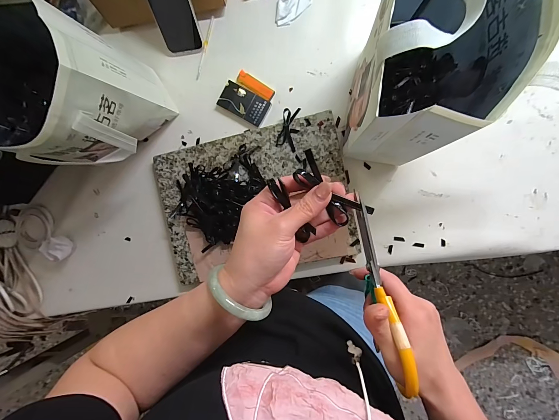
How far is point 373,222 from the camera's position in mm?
552

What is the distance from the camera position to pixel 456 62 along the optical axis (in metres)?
0.416

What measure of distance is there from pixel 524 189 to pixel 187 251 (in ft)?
2.145

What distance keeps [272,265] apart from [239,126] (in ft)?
1.326

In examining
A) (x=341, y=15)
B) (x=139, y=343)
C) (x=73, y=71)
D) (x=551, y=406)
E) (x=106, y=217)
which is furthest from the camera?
(x=551, y=406)

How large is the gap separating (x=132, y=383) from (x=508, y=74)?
495 millimetres

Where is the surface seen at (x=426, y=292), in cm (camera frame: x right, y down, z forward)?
(63.0, 35.3, 120.3)

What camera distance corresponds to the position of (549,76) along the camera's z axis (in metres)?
0.257

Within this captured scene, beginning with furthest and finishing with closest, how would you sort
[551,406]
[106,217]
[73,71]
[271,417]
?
[551,406] > [106,217] > [73,71] > [271,417]

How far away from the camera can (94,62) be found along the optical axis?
372 mm

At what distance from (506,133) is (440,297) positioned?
0.906 meters

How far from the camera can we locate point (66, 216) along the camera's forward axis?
2.125ft

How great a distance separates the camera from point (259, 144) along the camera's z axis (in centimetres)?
55.2

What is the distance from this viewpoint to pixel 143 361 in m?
0.268

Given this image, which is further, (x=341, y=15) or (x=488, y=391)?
(x=488, y=391)

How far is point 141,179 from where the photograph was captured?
61.1cm

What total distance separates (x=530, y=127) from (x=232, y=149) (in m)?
0.548

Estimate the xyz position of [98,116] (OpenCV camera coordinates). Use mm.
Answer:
(-259, -134, 403)

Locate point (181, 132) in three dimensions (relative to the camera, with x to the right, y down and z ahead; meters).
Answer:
(-0.207, -0.165, 0.594)

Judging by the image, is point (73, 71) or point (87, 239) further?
point (87, 239)

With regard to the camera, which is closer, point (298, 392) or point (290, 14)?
point (298, 392)

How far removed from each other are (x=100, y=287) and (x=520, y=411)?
1.645m

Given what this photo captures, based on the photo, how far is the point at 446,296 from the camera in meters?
1.197
